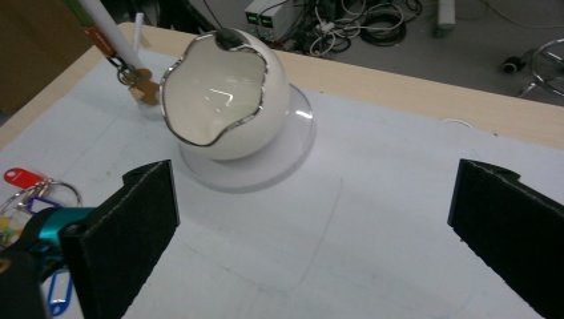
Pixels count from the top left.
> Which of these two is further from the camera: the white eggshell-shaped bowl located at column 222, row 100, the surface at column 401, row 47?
The surface at column 401, row 47.
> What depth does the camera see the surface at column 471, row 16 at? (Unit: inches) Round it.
54 in, roughly.
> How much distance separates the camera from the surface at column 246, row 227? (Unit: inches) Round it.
Roughly 12 in from the viewpoint.
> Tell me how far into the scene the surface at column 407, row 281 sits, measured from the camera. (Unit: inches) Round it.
Roughly 10 in from the viewpoint.
